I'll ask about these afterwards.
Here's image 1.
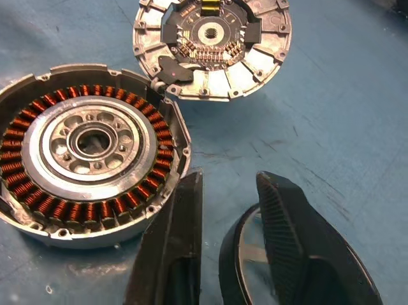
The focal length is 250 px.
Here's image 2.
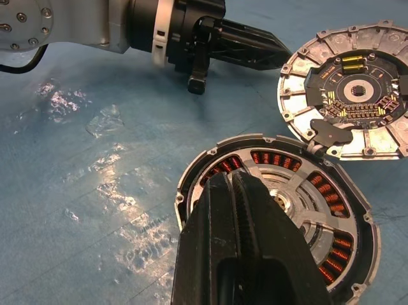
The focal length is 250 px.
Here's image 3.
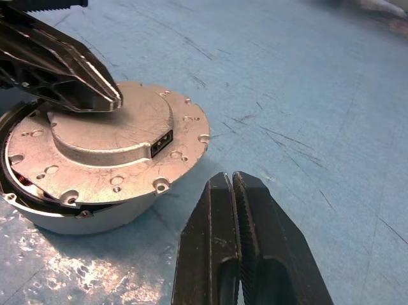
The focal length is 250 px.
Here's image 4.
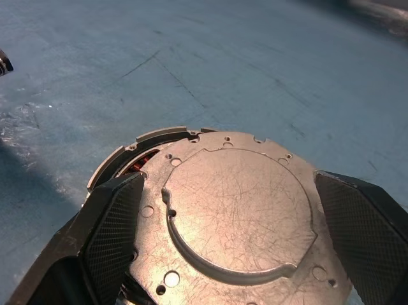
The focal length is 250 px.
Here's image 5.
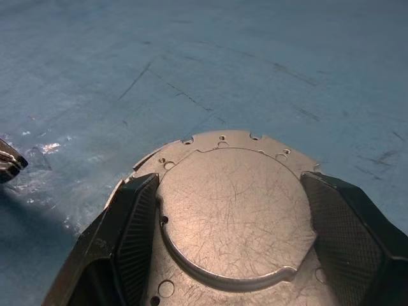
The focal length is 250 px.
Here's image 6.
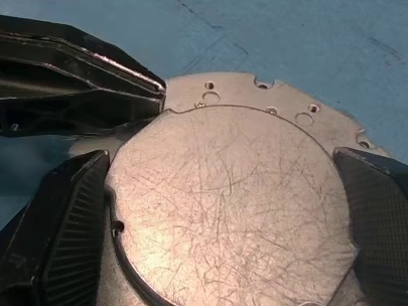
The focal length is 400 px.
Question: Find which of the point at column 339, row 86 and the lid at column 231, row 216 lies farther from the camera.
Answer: the point at column 339, row 86

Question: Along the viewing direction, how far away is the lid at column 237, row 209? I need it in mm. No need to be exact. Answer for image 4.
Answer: roughly 91 mm

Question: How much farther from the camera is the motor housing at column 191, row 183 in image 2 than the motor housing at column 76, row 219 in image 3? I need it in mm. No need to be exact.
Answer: 27 mm

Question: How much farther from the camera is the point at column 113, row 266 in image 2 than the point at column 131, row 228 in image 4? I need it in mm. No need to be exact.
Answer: 52 mm

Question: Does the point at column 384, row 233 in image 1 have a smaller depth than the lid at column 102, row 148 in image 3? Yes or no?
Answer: no

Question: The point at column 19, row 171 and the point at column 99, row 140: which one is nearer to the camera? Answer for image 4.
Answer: the point at column 19, row 171

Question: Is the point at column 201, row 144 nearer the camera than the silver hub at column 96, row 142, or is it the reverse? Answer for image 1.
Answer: the silver hub at column 96, row 142

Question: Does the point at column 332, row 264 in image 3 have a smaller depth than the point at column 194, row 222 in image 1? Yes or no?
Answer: no

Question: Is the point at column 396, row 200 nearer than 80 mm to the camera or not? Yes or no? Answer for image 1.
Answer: no

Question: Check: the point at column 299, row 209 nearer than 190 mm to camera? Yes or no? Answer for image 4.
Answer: yes

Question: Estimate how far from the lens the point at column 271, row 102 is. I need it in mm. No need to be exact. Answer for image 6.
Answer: roughly 118 mm

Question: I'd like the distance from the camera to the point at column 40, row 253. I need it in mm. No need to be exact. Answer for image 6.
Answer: roughly 62 mm

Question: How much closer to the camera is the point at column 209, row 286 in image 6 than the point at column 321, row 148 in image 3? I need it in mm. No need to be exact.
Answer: 131 mm

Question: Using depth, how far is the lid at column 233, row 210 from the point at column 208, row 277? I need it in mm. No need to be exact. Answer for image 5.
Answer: roughly 24 mm

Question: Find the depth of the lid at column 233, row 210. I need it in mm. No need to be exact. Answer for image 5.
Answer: roughly 91 mm

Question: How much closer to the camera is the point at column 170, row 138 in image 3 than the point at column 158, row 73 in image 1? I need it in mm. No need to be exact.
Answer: 21 mm

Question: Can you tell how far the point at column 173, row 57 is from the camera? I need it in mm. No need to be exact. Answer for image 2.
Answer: roughly 202 mm

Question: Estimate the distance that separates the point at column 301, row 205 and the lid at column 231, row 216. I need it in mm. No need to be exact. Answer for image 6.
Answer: roughly 17 mm

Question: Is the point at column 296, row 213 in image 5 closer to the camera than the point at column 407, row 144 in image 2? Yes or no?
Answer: yes

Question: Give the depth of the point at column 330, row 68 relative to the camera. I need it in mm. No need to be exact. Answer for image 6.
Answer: roughly 177 mm

